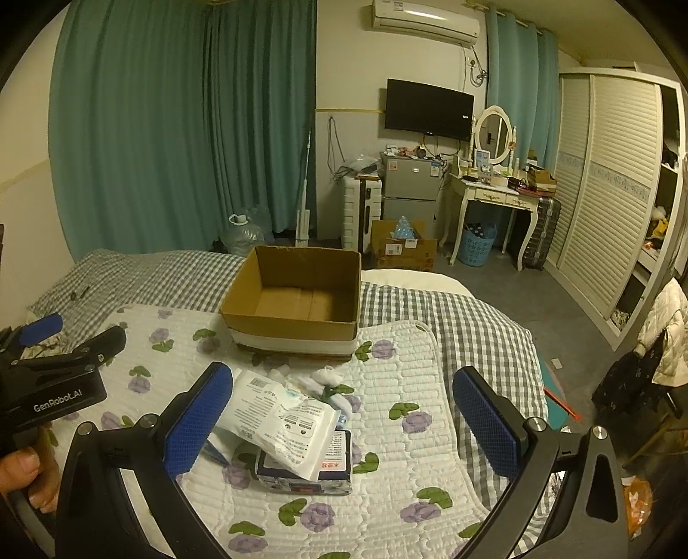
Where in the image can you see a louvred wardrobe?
(611, 207)

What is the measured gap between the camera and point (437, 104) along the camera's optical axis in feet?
5.264

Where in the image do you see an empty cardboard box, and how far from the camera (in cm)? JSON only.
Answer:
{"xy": [297, 297], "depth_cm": 56.0}

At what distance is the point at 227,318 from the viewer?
1.275 feet

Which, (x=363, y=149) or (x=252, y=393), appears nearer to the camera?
(x=252, y=393)

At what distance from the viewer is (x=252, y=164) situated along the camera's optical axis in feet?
6.617

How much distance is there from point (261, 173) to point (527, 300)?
2.389m

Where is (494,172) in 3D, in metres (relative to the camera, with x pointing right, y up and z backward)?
(1.235, 0.945, -1.755)

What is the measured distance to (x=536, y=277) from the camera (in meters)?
1.900

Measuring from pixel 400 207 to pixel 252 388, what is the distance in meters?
1.754

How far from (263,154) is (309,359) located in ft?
6.785

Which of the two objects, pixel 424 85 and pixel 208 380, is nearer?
pixel 208 380

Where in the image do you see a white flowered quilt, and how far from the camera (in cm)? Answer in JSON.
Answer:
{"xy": [387, 452], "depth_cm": 32.0}

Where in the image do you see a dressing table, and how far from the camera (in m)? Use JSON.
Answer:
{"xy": [495, 194], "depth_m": 1.657}

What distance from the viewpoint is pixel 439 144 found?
184.3 cm

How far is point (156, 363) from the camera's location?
0.393 m

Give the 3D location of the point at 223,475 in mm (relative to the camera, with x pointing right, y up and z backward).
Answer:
(-165, -260, -271)

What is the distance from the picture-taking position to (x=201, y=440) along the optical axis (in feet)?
0.246

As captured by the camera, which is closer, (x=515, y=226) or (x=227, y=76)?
(x=227, y=76)

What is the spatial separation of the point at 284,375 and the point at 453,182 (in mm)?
2058

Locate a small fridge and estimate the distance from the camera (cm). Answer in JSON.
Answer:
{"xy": [411, 185], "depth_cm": 173.6}

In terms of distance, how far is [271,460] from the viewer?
0.860ft

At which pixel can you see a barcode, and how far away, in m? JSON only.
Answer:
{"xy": [256, 383], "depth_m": 0.325}
